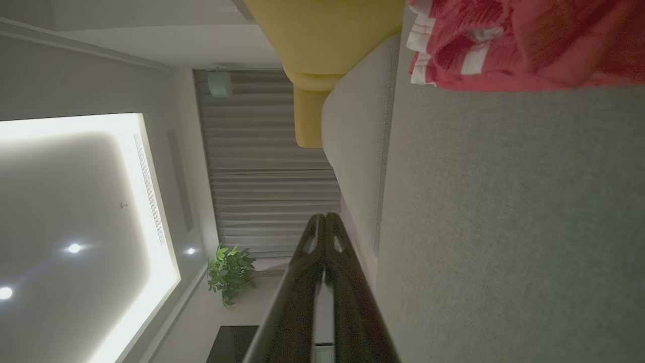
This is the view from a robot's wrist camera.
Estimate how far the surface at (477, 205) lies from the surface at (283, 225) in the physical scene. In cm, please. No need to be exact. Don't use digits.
Four hundred six centimetres.
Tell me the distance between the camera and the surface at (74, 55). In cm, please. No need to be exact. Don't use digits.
One hundred eighty-seven centimetres.
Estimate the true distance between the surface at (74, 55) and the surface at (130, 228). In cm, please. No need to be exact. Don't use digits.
One hundred sixty-four centimetres.
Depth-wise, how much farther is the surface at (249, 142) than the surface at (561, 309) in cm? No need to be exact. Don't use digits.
Three hundred fifty-two centimetres.
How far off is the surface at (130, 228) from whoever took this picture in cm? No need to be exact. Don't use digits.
Two hundred sixty-two centimetres.
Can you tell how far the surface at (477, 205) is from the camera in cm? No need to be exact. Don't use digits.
Seventeen centimetres.
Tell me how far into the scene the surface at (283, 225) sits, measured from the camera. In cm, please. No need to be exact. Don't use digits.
Four hundred fourteen centimetres.
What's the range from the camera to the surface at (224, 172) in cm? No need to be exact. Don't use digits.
Three hundred seventy-nine centimetres.
